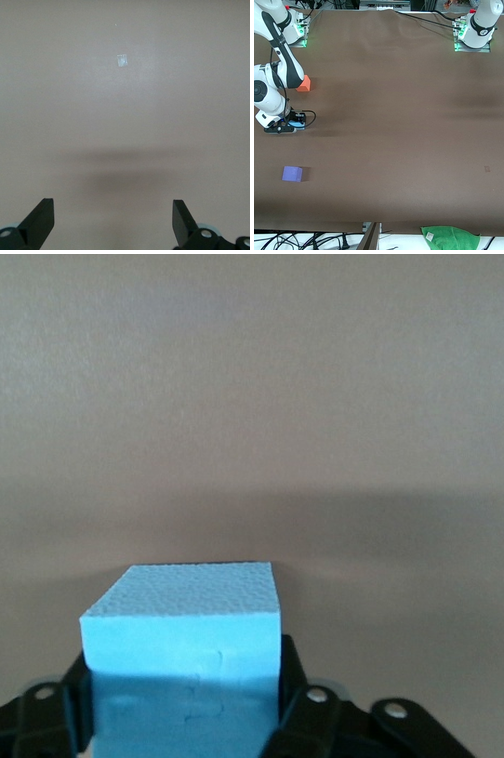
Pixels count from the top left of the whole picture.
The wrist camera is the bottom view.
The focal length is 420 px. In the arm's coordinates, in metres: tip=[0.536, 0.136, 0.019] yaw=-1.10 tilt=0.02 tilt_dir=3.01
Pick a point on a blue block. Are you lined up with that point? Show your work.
Blue block: pixel (179, 640)
Spot straight below the gripper: (195, 654)
Gap right in the picture ≈ -0.002 m
Gap up in the picture ≈ 0.023 m
Picture right, in the arm's axes = (cos(yaw), sin(yaw)) = (cos(-1.10), sin(-1.10)) = (0.454, -0.891)
Picture up, in the arm's axes = (-sin(yaw), cos(yaw)) = (0.891, 0.454)
Move = gap right × picture right + gap up × picture up = -0.002 × (0.454, -0.891) + 0.023 × (0.891, 0.454) = (0.020, 0.012) m
Target = tip + move = (0.536, 0.136) + (0.020, 0.012) = (0.556, 0.148) m
Length of the move = √(0.020² + 0.012²) = 0.023 m
Lined up (within 0.02 m)? 0.023 ≥ 0.02, so no
